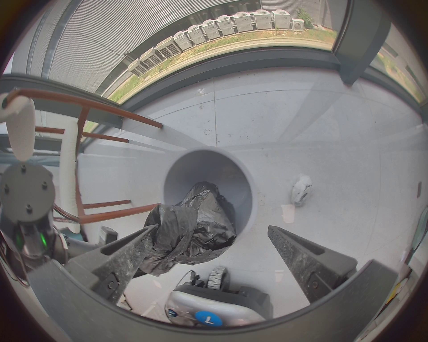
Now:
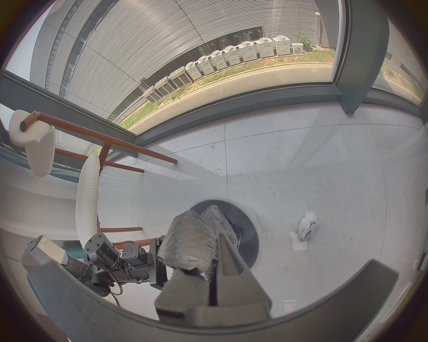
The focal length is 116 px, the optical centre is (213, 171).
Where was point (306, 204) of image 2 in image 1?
[300, 167]
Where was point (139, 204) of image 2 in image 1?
[126, 176]
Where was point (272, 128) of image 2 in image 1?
[266, 87]
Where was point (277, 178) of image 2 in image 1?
[271, 138]
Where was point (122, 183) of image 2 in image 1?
[108, 157]
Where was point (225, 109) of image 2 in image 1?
[214, 67]
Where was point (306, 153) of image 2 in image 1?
[301, 115]
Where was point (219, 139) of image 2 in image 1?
[208, 99]
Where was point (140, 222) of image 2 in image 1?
[128, 194]
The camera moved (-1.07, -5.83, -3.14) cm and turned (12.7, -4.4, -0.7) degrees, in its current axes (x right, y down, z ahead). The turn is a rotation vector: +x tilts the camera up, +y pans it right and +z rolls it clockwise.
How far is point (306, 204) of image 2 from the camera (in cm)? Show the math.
Same point in image 1: (300, 167)
Lens distortion: too large to triangulate
Depth by eye ≈ 36.6 cm
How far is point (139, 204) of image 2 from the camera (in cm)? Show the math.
Same point in image 1: (126, 176)
Lens distortion: too large to triangulate
Depth by eye ≈ 75.6 cm
